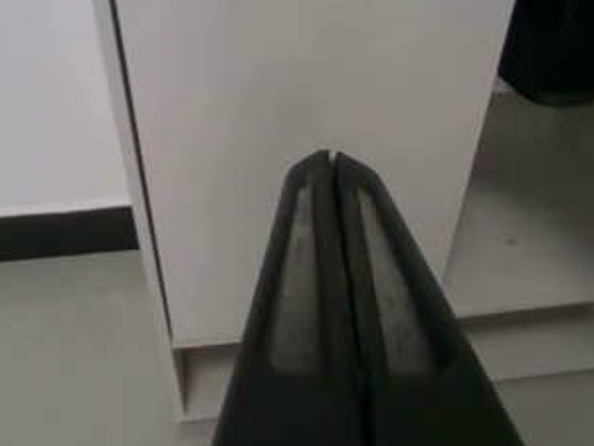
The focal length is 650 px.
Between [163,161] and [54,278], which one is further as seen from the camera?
[54,278]

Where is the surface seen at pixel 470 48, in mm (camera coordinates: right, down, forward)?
(118, -120, 438)

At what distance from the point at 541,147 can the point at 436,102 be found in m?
0.398

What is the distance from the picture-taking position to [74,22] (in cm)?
64.5

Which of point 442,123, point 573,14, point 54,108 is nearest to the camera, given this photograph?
point 442,123

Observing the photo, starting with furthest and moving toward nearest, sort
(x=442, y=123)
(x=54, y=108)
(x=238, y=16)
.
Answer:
1. (x=54, y=108)
2. (x=442, y=123)
3. (x=238, y=16)

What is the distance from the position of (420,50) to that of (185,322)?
0.991 ft

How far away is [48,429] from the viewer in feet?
2.273

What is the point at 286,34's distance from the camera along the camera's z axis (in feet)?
1.316

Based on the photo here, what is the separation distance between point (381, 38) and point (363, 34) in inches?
0.52

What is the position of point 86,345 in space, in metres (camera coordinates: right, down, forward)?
(-0.251, 0.145, 0.758)

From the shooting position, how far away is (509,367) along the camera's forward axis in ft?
2.417

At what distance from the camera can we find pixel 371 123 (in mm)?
462

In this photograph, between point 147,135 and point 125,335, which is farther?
point 125,335

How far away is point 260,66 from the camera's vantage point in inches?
16.22

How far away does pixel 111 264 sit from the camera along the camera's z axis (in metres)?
0.834

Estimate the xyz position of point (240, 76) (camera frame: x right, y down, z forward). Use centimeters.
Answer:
(-3.7, -9.6, 41.4)

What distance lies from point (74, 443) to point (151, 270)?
0.983ft

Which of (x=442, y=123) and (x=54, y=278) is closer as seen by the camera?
(x=442, y=123)

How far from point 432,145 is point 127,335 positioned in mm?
458

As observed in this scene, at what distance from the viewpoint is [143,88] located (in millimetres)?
404

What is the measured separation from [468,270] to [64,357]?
469mm

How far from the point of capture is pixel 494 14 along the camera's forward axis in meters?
0.425
